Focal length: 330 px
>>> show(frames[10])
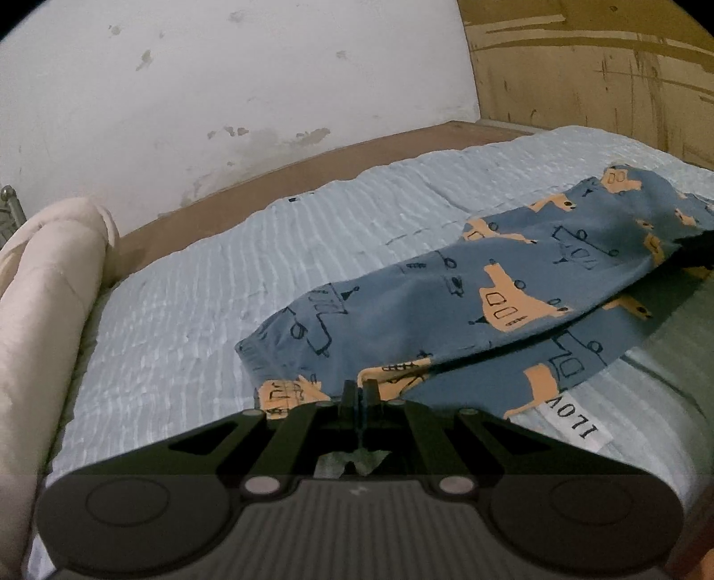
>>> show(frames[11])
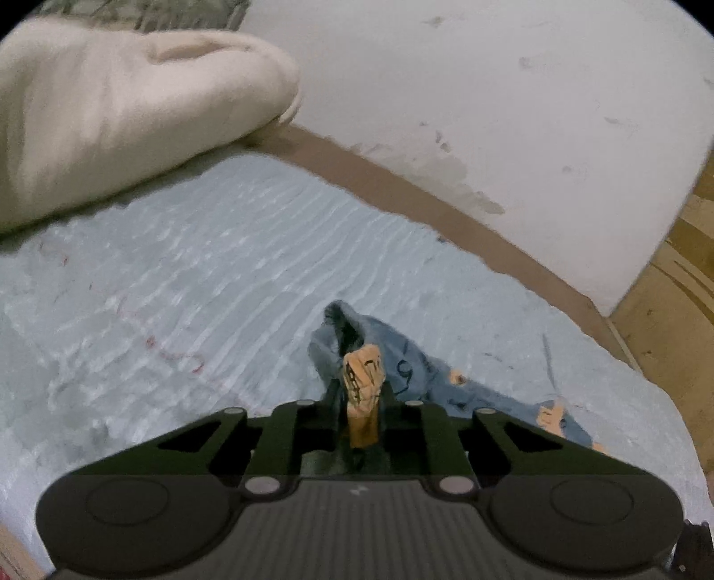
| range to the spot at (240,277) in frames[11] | 277 millimeters |
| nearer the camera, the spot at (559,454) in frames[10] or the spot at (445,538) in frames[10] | the spot at (445,538) in frames[10] |
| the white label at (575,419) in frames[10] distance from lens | 141 millimeters |
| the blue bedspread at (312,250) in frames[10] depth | 410 millimeters |
